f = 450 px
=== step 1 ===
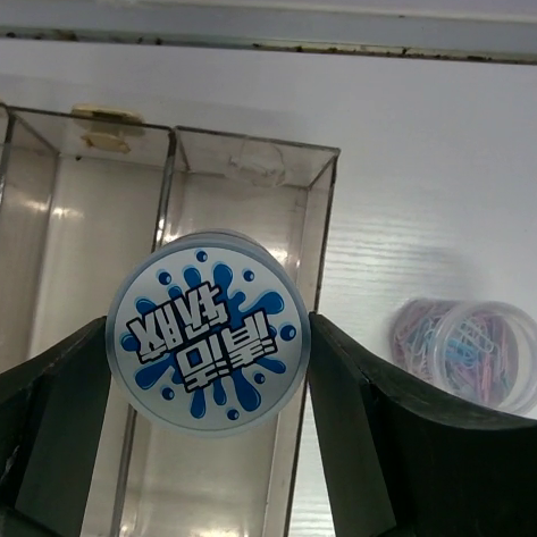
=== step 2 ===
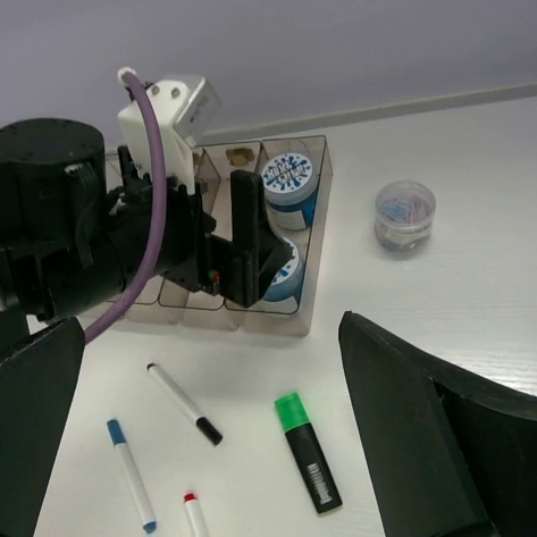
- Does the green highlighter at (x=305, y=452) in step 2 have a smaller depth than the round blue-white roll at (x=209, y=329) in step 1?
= No
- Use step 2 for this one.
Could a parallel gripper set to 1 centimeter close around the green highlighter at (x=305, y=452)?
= No
